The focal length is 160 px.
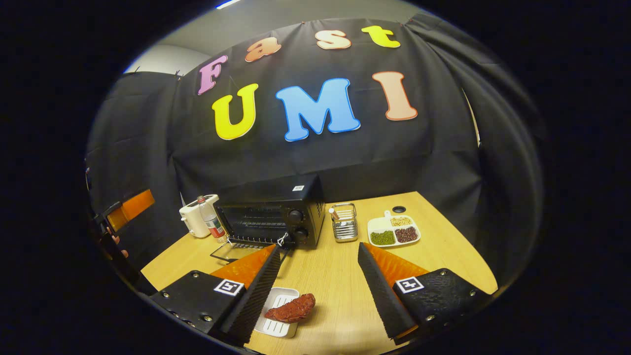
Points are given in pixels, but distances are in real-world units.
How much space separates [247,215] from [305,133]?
0.457 m

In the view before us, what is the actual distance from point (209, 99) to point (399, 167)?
44.14 inches

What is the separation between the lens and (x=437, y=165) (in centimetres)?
58.5

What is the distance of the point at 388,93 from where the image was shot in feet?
1.777

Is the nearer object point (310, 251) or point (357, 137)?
point (310, 251)

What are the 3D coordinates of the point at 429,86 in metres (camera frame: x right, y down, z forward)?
(0.540, -0.520, 0.471)

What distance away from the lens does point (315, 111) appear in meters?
0.618

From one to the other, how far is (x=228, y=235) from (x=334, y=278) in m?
0.385

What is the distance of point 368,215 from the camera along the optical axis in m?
0.556

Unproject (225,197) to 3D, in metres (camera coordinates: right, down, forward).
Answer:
(-0.329, 0.068, 0.492)

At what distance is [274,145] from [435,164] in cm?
76.8

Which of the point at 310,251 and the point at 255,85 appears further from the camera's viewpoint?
the point at 255,85

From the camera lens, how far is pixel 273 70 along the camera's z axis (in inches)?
22.68

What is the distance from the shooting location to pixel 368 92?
0.557 meters

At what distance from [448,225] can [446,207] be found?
0.339m

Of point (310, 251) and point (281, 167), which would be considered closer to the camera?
point (310, 251)

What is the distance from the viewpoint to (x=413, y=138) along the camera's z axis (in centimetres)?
58.3

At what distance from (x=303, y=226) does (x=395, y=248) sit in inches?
10.32

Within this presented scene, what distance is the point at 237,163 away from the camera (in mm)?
751

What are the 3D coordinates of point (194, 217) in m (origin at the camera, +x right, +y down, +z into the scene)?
(-0.550, 0.184, 0.535)

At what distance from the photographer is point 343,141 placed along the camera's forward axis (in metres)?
0.642
